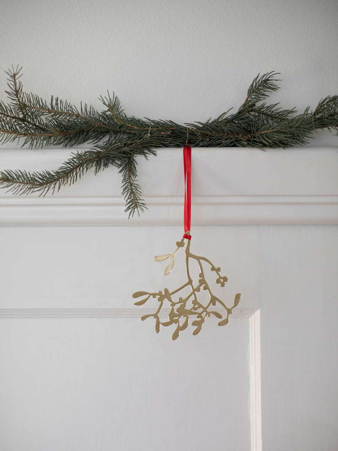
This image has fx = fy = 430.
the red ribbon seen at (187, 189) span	105 millimetres
